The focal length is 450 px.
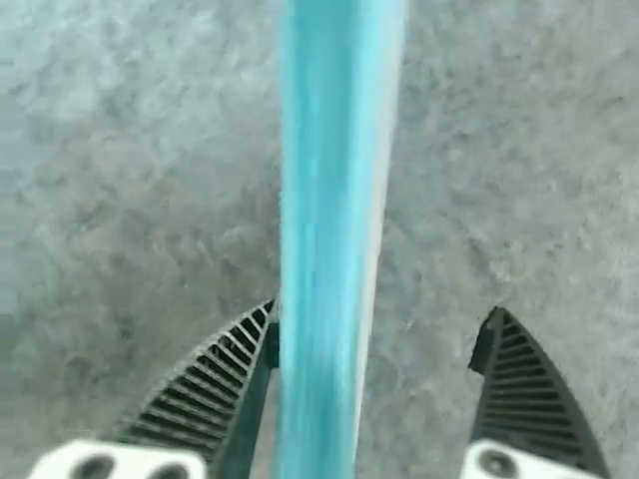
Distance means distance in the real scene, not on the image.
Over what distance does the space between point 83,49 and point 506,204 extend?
20.2cm

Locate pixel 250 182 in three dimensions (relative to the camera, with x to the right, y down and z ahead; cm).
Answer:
(-3.6, -2.6, 20.1)

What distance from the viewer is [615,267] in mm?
240

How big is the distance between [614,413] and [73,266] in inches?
11.20

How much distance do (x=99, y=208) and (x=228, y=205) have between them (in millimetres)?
53

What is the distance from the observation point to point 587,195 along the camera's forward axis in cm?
23.3

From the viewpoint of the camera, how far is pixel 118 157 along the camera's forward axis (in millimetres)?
191

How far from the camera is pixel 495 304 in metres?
0.229

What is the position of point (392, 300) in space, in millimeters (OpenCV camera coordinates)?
(31, 30, 219)

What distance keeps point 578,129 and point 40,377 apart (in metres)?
0.277

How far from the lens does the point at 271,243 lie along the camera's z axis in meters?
0.206

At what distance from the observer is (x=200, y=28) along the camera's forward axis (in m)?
0.192

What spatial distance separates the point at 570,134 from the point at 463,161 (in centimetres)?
5.9

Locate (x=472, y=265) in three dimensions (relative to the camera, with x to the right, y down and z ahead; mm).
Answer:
(71, 13, 225)

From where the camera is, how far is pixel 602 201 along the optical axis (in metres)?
0.235

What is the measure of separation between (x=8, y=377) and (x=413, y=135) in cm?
20.8

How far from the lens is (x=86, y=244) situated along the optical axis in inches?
7.54

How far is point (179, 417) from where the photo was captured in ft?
0.281

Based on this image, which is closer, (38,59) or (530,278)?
(38,59)

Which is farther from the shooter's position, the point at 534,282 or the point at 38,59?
the point at 534,282
